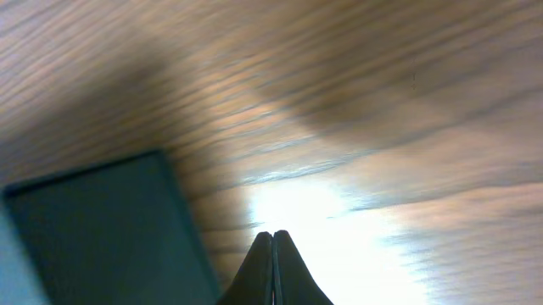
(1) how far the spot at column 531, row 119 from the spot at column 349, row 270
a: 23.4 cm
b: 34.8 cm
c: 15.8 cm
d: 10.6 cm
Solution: d
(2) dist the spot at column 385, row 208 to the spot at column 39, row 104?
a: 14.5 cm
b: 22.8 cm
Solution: b
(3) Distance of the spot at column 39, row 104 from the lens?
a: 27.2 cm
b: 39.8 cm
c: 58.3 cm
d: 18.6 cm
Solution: d
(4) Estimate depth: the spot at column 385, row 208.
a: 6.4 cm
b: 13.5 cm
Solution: b
